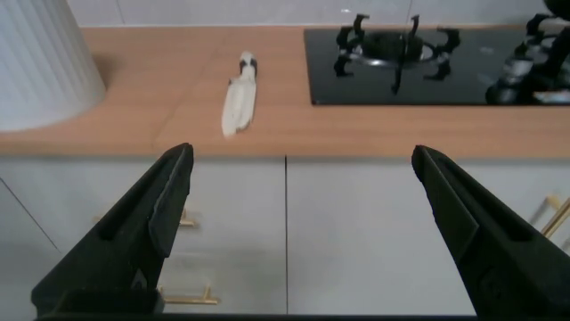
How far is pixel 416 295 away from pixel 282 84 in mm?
554

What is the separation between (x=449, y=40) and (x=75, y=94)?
2.229ft

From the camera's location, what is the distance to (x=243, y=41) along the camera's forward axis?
0.62m

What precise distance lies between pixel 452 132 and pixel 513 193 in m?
0.16

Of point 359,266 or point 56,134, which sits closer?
point 56,134

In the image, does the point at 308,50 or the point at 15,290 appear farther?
the point at 15,290

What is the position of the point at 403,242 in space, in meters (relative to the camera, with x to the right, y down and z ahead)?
(0.218, 0.151, 0.522)

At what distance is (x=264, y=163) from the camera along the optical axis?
1.333ft

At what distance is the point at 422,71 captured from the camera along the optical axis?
479mm

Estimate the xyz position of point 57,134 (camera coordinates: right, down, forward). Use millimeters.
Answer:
(-289, -32, 370)

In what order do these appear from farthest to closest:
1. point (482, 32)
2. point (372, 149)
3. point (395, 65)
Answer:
point (482, 32) > point (395, 65) > point (372, 149)

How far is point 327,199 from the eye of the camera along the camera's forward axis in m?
0.45

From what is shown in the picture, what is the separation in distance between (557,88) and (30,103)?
728 mm

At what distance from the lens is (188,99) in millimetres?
416

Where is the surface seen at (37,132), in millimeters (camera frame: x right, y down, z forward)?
(-317, -35, 373)

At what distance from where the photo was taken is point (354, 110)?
39.3cm

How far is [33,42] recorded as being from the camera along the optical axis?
340 millimetres

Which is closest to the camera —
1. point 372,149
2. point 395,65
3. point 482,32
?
point 372,149

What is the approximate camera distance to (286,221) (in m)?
0.50

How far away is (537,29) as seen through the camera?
0.60 metres

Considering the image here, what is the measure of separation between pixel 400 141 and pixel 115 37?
0.66 m

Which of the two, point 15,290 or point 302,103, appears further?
point 15,290

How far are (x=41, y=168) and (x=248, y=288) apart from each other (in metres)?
0.47
